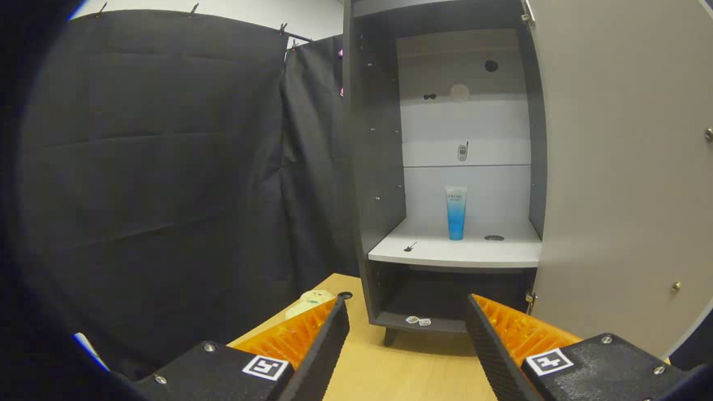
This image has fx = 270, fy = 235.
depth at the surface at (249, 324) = 105 cm
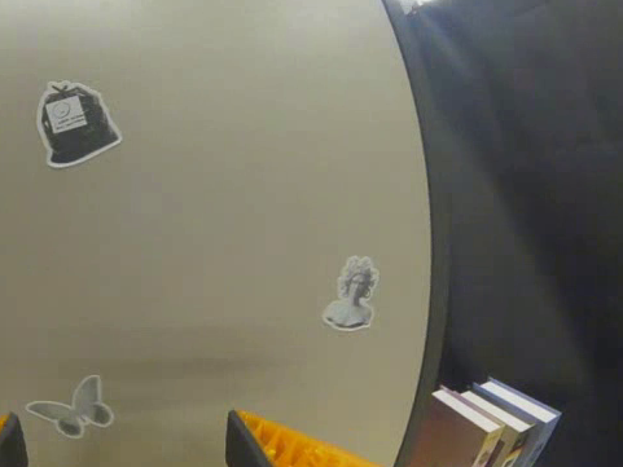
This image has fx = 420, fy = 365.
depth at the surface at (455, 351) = 96 cm
